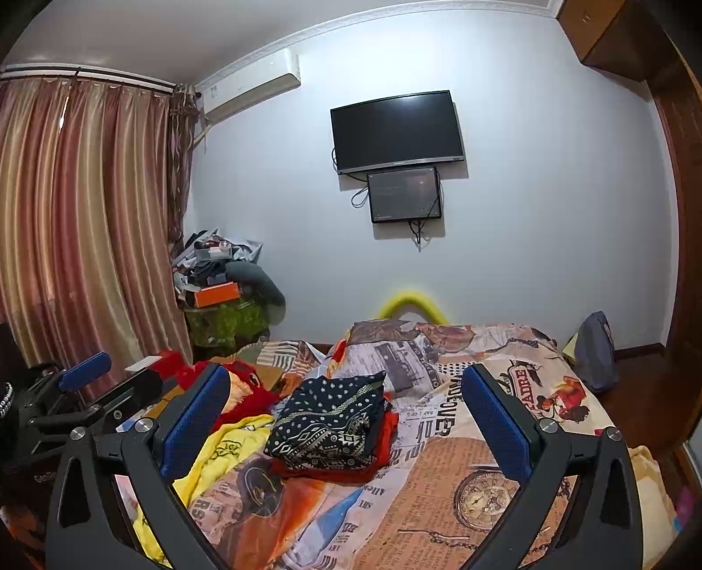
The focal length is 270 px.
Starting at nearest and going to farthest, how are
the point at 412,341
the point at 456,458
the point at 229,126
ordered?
the point at 456,458 → the point at 412,341 → the point at 229,126

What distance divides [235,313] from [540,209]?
189.3 cm

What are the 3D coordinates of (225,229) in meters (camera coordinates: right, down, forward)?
(-0.956, -0.425, 1.909)

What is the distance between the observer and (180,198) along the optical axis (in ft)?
5.87

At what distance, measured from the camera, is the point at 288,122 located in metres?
1.58

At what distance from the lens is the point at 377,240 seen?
1577 millimetres

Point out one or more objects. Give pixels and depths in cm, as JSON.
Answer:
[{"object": "dark patterned cloth", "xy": [330, 419], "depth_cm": 47.7}, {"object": "red garment", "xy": [387, 432], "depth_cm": 48.2}, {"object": "bed", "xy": [440, 489], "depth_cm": 32.5}]

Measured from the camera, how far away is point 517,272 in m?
1.35

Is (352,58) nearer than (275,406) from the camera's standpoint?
No

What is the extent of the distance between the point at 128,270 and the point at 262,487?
1.65m

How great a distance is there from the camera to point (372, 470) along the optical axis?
42.7 centimetres

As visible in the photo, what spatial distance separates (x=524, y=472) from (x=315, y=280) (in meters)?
1.72

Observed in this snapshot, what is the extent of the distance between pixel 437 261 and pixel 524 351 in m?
0.88

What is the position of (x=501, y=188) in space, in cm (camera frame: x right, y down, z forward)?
(83.1, -53.2, 128.0)

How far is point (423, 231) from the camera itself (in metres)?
1.48

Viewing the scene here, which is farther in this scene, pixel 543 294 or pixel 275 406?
pixel 543 294

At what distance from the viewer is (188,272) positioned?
1.64m

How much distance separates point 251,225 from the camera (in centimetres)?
182.5
